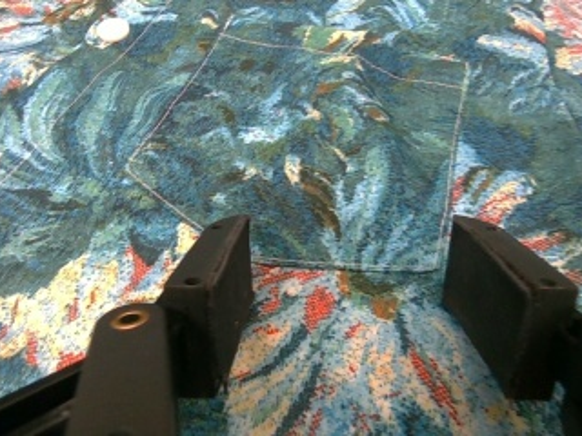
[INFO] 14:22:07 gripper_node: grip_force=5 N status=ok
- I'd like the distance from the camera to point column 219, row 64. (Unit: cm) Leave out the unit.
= 19.7
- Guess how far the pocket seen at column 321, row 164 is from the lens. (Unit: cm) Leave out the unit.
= 15.7
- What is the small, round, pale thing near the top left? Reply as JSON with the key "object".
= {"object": "button"}
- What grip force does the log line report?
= 5 N
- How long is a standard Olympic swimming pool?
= An Olympic swimming pool is 50 metres long.
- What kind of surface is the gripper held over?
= The gripper is over a multicoloured, patterned woven cloth.
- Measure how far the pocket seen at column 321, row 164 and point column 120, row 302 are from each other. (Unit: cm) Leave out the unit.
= 8.9
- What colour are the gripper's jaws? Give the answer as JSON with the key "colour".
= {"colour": "black"}
